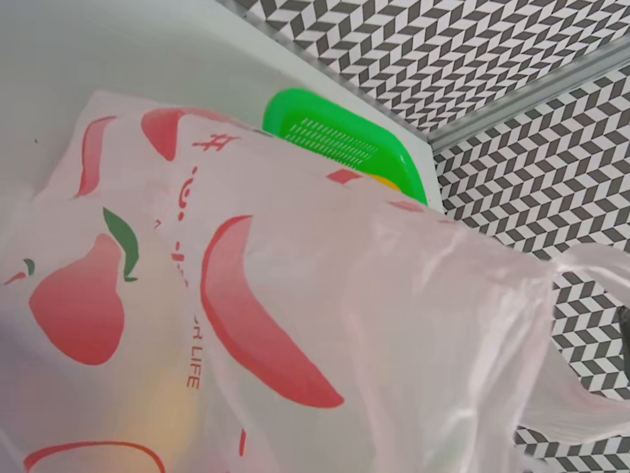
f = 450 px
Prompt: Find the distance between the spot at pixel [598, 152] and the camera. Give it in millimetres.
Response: about 747 millimetres

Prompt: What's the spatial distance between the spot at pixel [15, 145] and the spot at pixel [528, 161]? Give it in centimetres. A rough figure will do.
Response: about 78 centimetres

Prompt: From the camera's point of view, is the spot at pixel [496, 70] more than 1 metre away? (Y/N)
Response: N

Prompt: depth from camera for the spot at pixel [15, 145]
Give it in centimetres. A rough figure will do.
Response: about 33 centimetres

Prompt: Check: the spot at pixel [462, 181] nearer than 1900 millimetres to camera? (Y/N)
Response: Y

